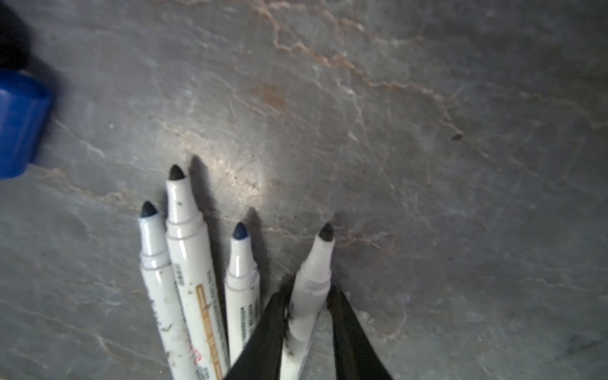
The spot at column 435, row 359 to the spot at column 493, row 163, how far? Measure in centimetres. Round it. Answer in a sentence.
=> The distance separating the spot at column 435, row 359 and the spot at column 493, row 163 is roughly 9 centimetres.
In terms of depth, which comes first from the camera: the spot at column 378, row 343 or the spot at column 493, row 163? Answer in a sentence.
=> Between the spot at column 378, row 343 and the spot at column 493, row 163, the lens is nearest to the spot at column 493, row 163.
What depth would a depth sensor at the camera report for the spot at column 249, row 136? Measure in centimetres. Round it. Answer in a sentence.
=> In this image, the depth of the spot at column 249, row 136 is roughly 7 centimetres.
